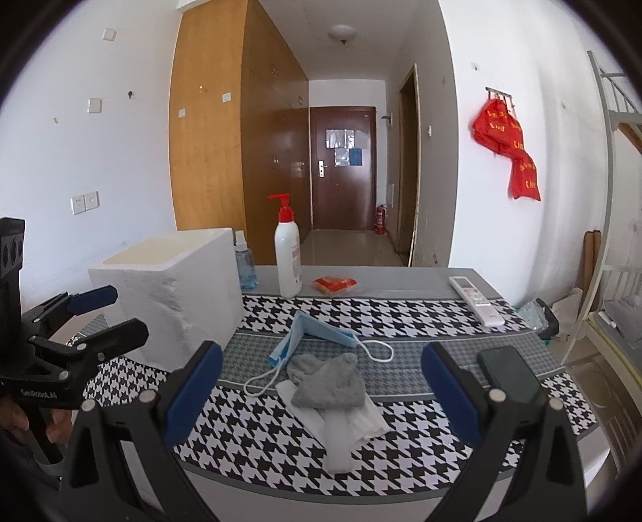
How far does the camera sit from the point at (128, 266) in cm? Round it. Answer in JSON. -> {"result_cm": 22}
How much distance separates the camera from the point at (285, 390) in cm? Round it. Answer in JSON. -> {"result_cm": 27}
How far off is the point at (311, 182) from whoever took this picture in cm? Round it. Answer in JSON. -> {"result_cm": 373}
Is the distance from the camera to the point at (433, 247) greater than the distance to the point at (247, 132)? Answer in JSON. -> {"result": true}
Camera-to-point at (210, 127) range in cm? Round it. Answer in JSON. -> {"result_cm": 125}
